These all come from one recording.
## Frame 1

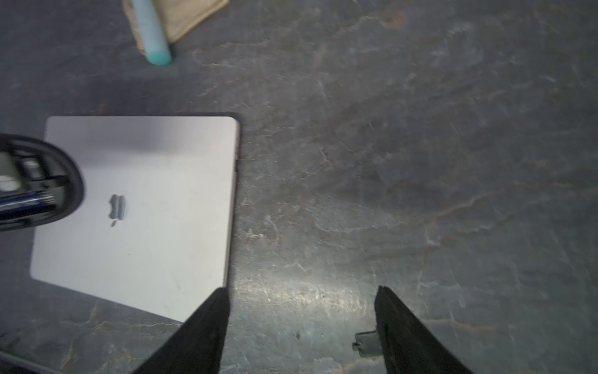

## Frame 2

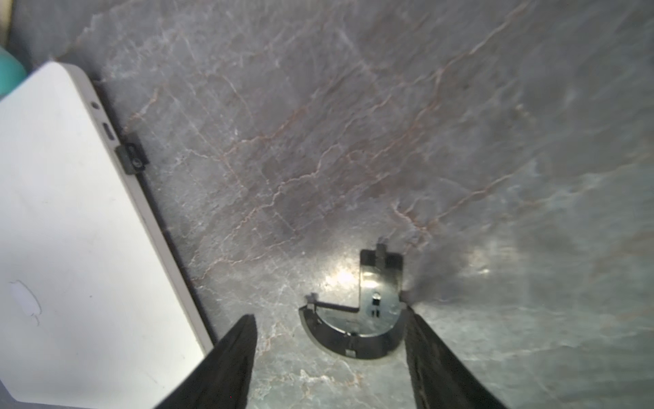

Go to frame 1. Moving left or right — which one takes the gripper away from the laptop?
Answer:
right
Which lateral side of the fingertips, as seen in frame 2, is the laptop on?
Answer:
left
